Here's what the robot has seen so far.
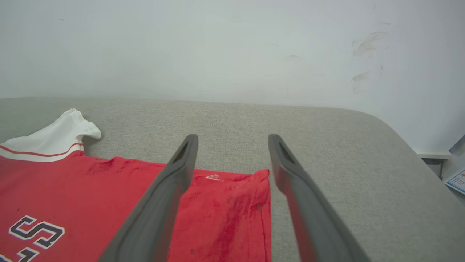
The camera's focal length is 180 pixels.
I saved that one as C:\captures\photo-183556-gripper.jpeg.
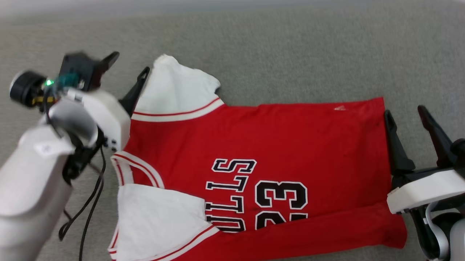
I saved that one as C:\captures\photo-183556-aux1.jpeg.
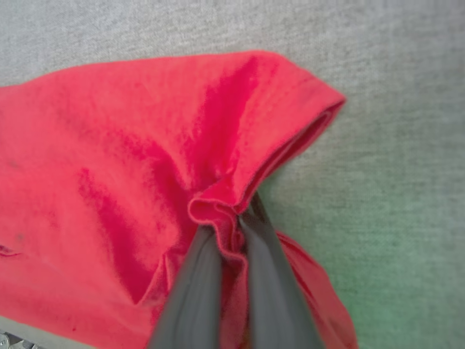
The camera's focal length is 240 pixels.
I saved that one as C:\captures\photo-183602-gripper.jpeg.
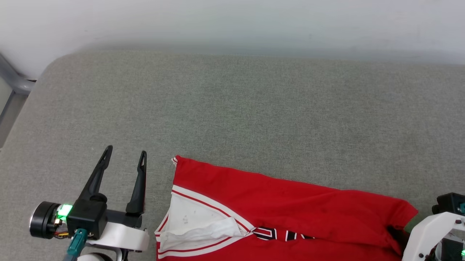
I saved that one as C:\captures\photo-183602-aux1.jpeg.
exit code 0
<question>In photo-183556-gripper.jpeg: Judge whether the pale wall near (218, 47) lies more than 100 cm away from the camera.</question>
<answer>No.</answer>
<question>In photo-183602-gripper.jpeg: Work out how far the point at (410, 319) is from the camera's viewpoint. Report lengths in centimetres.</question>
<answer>8.5</answer>
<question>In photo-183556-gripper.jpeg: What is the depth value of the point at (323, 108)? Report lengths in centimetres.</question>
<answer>42.5</answer>
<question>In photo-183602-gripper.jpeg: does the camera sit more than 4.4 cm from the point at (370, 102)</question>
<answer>Yes.</answer>
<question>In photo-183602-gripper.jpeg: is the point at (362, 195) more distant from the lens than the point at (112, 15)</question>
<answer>No.</answer>
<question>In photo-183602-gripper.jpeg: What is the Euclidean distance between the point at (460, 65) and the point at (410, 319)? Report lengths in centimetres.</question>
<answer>9.0</answer>
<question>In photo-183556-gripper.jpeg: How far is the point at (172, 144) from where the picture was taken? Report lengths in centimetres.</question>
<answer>29.9</answer>
